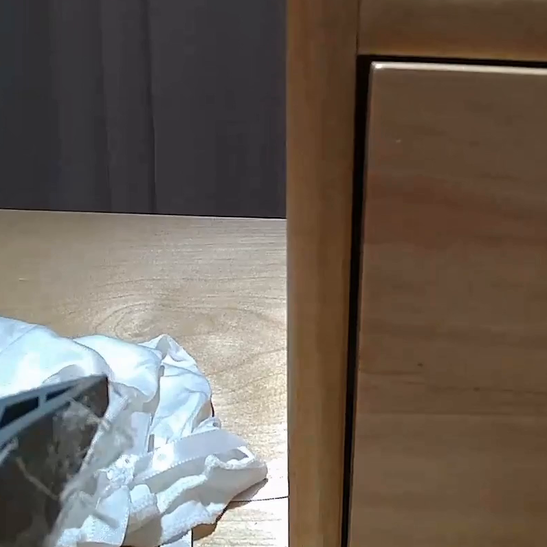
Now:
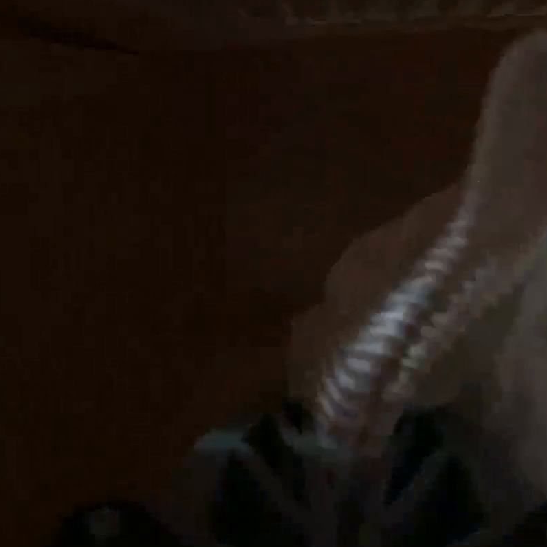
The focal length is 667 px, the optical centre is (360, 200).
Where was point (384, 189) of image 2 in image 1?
out of view
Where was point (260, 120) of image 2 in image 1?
out of view
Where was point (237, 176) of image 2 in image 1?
out of view
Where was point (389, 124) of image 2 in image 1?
out of view
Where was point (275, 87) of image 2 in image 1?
out of view
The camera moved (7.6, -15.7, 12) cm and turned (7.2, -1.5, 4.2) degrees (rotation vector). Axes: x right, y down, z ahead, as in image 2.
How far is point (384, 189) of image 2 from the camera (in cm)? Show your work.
Same point in image 1: out of view, so can't triangulate
Depth ~ 35.0 cm
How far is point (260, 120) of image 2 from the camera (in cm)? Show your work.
Same point in image 1: out of view, so can't triangulate
Depth ~ 34.4 cm
